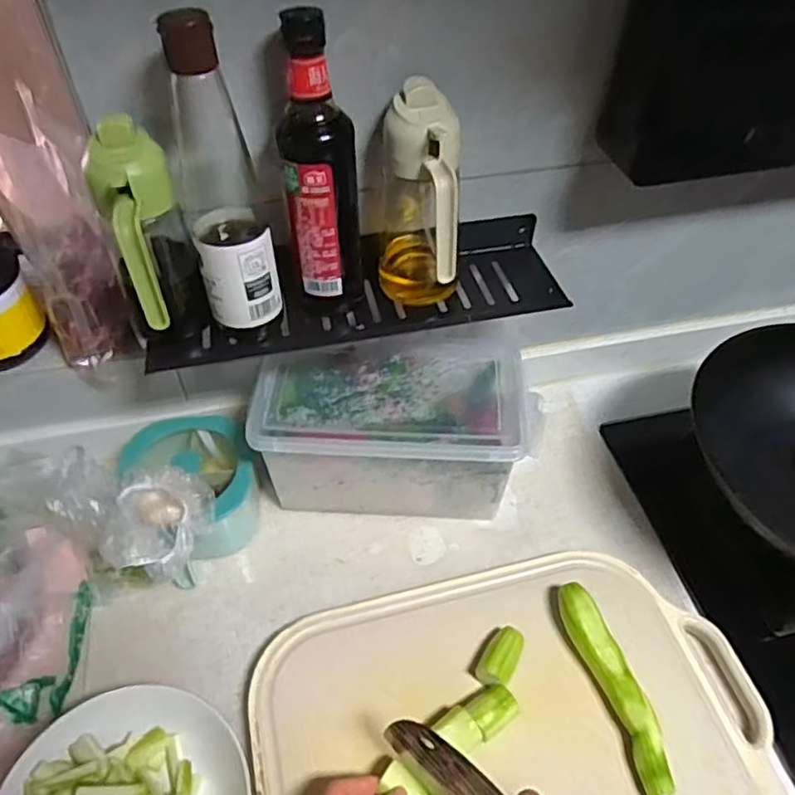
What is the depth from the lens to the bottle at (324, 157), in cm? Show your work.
Edge pixels: (306, 5), (322, 308)
True size parallel to the image plane ~ 25.1 cm
Size in the image = sqrt((322 - 306)**2 + (308 - 5)**2) = 303 px
Focal length ~ 650 px
Distance from the camera = focal length * true size / size in the image = 650 * 25.1 / 303 = 53.8 cm
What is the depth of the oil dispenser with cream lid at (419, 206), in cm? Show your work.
Edge pixels: (424, 77), (416, 307)
True size parallel to the image plane ~ 20.4 cm
Size in the image = sqrt((424 - 416)**2 + (307 - 77)**2) = 230 px
Distance from the camera = focal length * true size / size in the image = 650 * 20.4 / 230 = 57.7 cm
